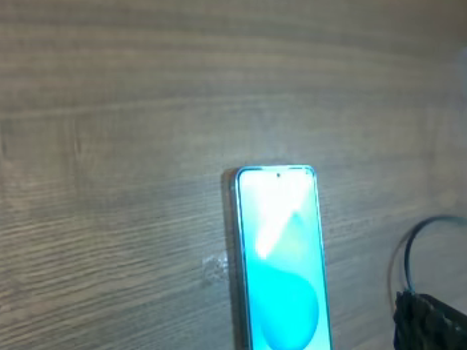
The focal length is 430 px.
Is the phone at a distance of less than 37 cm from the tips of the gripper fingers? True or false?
true
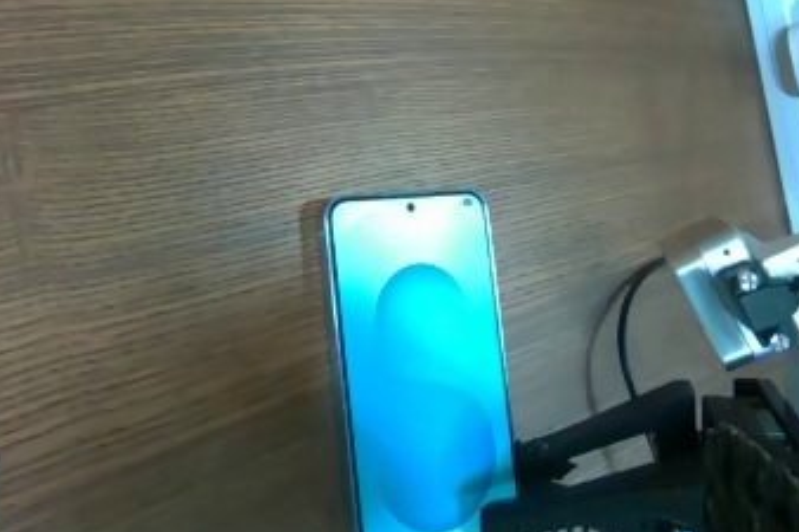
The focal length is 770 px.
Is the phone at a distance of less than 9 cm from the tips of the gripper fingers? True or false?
false
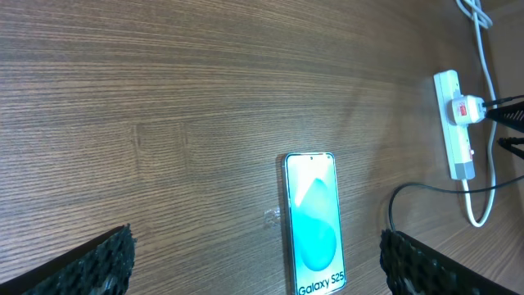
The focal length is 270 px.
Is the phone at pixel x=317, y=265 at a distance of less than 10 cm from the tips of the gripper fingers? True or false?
false
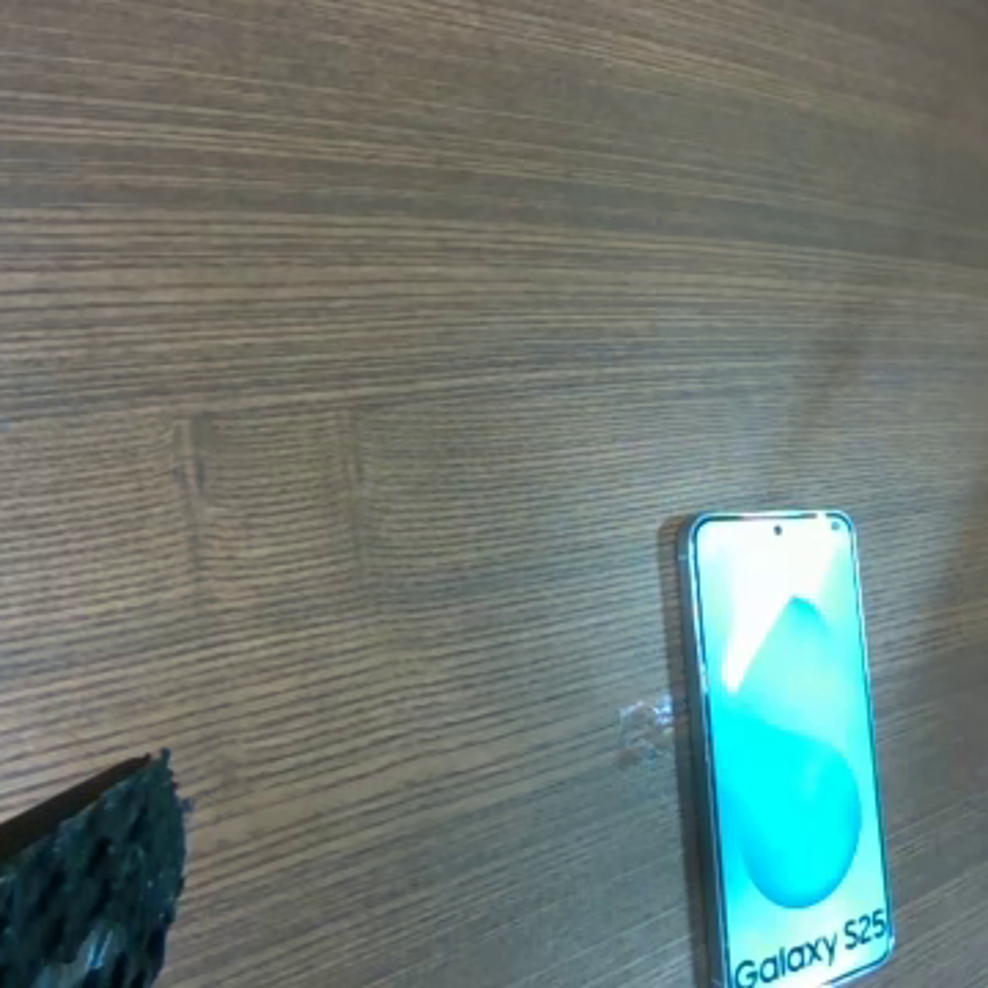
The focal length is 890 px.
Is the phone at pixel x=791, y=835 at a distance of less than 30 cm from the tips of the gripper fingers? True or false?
true
